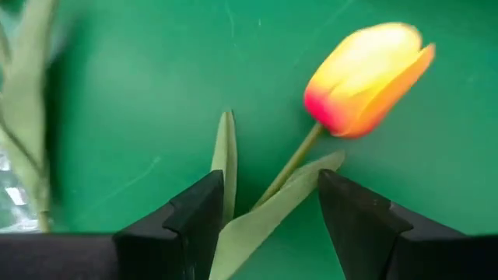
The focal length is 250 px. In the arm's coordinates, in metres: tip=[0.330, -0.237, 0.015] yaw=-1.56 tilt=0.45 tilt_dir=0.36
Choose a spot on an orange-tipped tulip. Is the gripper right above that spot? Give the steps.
Orange-tipped tulip: at (374, 66)
Where the gripper would land: (273, 179)
Offset right in the image ≈ 0.036 m
Offset up in the image ≈ 0.042 m
Image right, in the arm's axes = (cos(yaw), sin(yaw)) = (cos(-1.56), sin(-1.56)) = (0.011, -1.000)
Image up, in the arm's axes = (-sin(yaw), cos(yaw)) = (1.000, 0.011)
Move = offset right * image right + offset up * image up = 0.036 * (0.011, -1.000) + 0.042 * (1.000, 0.011) = (0.042, -0.036) m
New position = tip + move = (0.330, -0.237) + (0.042, -0.036) = (0.372, -0.273) m
Length of the move = sqrt(0.042^2 + (-0.036)^2) = 0.055 m
Lined up (within 0.02 m)? 0.055 >= 0.02, so no
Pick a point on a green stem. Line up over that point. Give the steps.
Green stem: at (292, 163)
Where the gripper would land: (273, 179)
Offset right in the image ≈ 0.009 m
Offset up in the image ≈ 0.008 m
Image right, in the arm's axes = (cos(yaw), sin(yaw)) = (cos(-1.56), sin(-1.56)) = (0.011, -1.000)
Image up, in the arm's axes = (-sin(yaw), cos(yaw)) = (1.000, 0.011)
Move = offset right * image right + offset up * image up = 0.009 * (0.011, -1.000) + 0.008 * (1.000, 0.011) = (0.008, -0.009) m
New position = tip + move = (0.330, -0.237) + (0.008, -0.009) = (0.338, -0.246) m
Length of the move = sqrt(0.008^2 + (-0.009)^2) = 0.012 m
Already lined up (within 0.02 m)? 0.012 < 0.02, so yes
